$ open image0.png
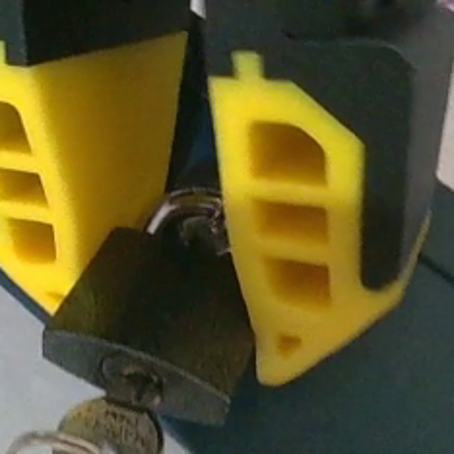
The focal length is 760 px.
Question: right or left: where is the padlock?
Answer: left

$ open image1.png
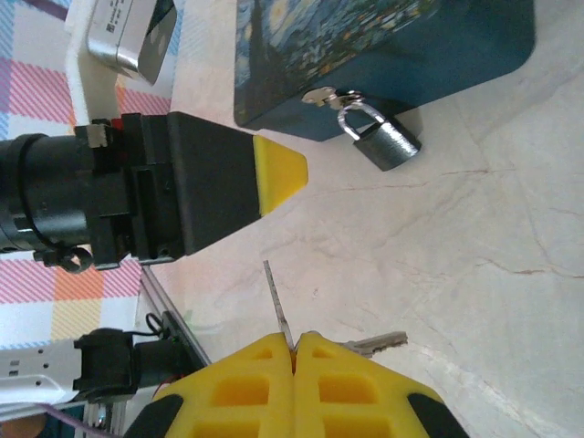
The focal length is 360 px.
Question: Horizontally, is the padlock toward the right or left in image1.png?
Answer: right

